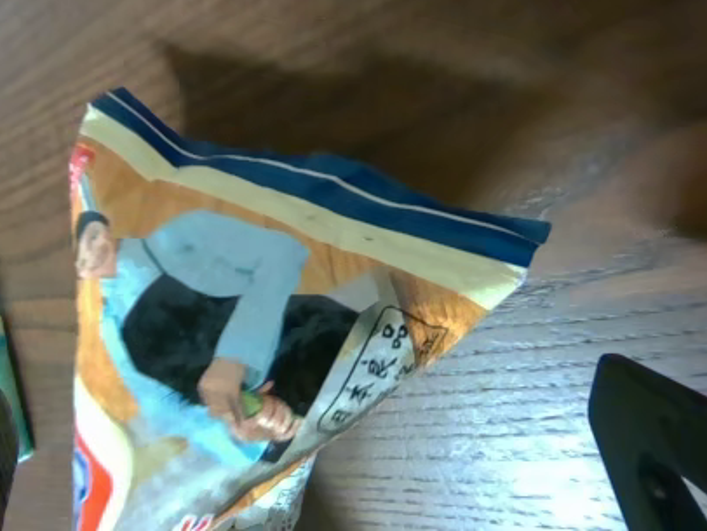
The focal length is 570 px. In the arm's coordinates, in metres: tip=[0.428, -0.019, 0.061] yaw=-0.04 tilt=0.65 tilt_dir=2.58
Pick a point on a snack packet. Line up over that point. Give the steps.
Snack packet: pixel (284, 279)
Where the gripper would land: (299, 412)
Error right in the picture ~ -0.010 m
Error up in the picture ~ 0.021 m
Picture right, in the arm's axes = (cos(yaw), sin(yaw)) = (cos(-0.04), sin(-0.04)) = (0.999, -0.040)
Picture up, in the arm's axes = (-sin(yaw), cos(yaw)) = (0.040, 0.999)
Move = error right * picture right + error up * picture up = -0.010 * (0.999, -0.040) + 0.021 * (0.040, 0.999) = (-0.009, 0.021) m
New position = tip + move = (0.428, -0.019) + (-0.009, 0.021) = (0.419, 0.002) m
Length of the move = sqrt((-0.009)**2 + 0.021**2) = 0.023 m
Already lined up (within 0.02 m)? 0.023 >= 0.02, so no
